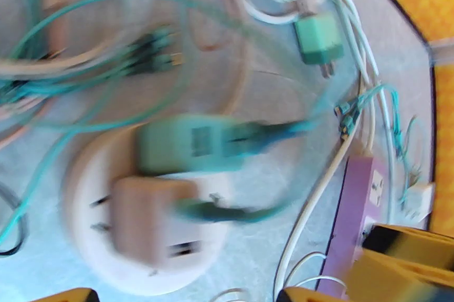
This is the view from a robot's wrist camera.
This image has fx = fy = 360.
[request] Name the object, the pink plug located at (151,222) or the loose green plug located at (317,40), that is farther from the gripper's fingertips.
A: the pink plug
B: the loose green plug
[reply] B
[request] Relative to the gripper's fingertips, which is farther away, the teal plug located at (183,148) or the purple power strip?
A: the teal plug
B: the purple power strip
[reply] B
